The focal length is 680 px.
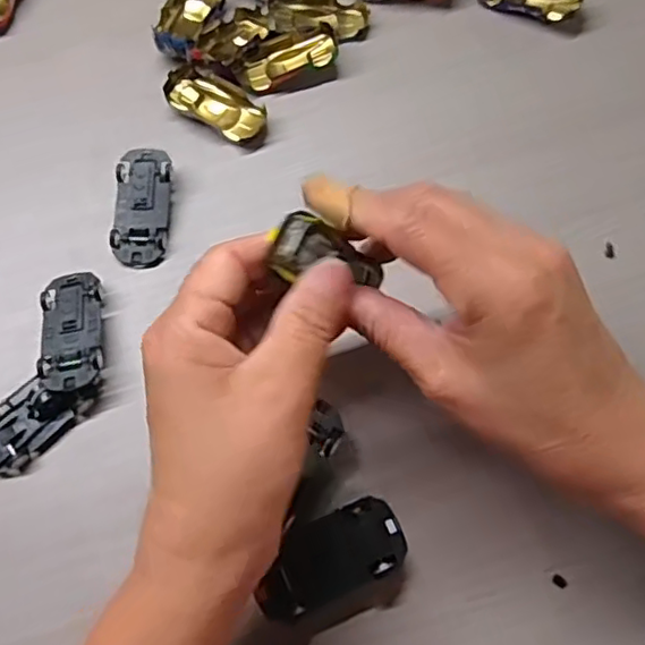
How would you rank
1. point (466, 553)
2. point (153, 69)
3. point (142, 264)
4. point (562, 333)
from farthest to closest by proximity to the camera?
point (153, 69), point (142, 264), point (466, 553), point (562, 333)

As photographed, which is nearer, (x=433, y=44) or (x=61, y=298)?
(x=61, y=298)

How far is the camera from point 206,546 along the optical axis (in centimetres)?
23.0

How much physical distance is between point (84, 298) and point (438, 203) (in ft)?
0.63

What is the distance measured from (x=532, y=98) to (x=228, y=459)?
31.3 cm

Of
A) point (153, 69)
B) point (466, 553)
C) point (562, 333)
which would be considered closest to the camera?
point (562, 333)

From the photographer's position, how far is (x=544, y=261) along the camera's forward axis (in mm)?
238

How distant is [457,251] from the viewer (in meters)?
0.24

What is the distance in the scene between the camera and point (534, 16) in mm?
414

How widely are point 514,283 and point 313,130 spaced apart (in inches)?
8.14

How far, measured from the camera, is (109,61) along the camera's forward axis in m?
0.41

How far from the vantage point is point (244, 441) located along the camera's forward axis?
0.763ft

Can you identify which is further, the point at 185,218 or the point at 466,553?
the point at 185,218

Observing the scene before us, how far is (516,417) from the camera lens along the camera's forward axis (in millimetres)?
250

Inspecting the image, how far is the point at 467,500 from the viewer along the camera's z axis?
32.6cm

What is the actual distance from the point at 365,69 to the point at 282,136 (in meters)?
0.07

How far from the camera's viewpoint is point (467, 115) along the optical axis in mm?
422

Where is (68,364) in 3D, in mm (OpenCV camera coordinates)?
(-123, 19, 327)

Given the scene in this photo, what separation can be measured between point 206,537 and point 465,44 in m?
0.33

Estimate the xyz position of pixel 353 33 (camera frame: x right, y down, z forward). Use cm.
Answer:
(1.9, -18.2, 41.0)

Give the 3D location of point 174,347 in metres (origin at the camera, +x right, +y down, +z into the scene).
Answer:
(-0.054, 0.008, 0.244)

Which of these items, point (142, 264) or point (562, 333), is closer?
point (562, 333)

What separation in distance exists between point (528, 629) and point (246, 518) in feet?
0.48
